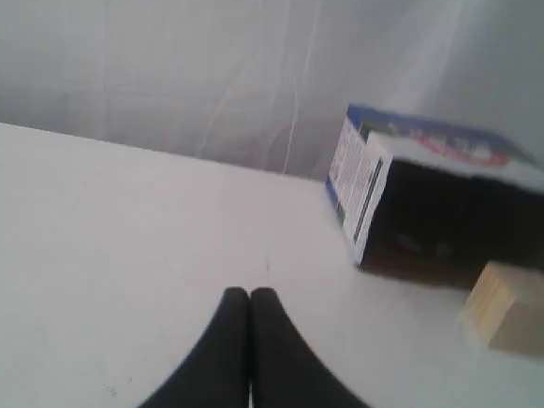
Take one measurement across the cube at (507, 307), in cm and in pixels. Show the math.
True span ~ 8.2 cm
Opposite edges: (501, 349), (513, 267)
Span in the image = sqrt((513 - 501)**2 + (349 - 267)**2) = 83 px
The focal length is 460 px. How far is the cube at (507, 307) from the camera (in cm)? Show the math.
Distance from the camera = focal length * true span / span in the image = 460 * 8.2 / 83 = 45.4 cm
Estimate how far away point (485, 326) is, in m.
0.461
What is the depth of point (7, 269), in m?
0.405
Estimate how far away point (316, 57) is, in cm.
68.6
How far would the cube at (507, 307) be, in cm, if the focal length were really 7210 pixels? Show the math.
Distance from the camera = focal length * true span / span in the image = 7210 * 8.2 / 83 = 712.3 cm
